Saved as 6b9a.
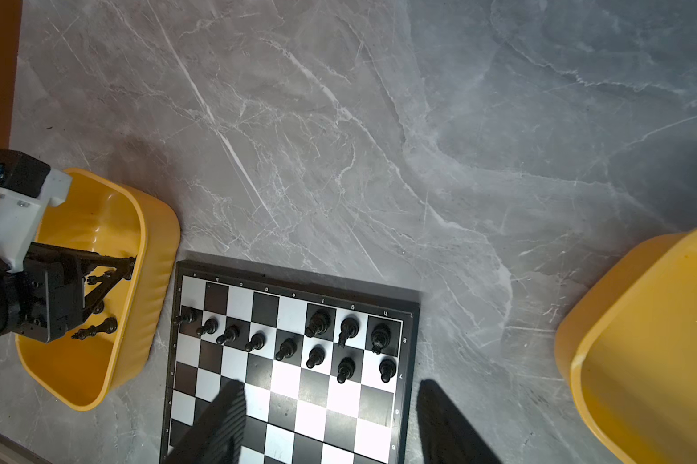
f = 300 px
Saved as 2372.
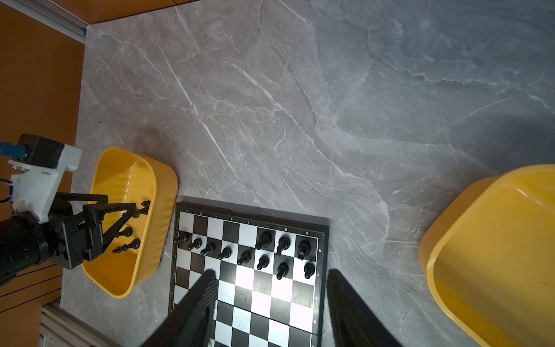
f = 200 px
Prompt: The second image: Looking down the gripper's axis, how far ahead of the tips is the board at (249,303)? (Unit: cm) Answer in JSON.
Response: {"value_cm": 12.7}

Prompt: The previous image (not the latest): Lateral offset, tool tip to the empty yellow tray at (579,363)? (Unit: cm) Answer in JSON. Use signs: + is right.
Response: {"right_cm": 16.6}

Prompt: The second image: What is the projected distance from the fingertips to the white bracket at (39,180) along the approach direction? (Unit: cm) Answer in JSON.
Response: {"value_cm": 13.3}

